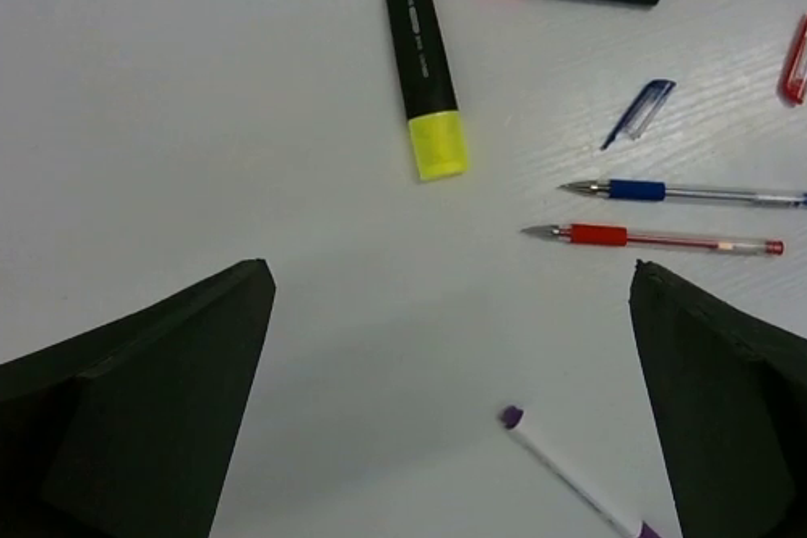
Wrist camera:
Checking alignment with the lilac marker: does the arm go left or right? right
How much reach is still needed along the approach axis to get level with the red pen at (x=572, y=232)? About 11.8 cm.
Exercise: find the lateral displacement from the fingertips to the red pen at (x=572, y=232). 6.0 cm right, approximately.
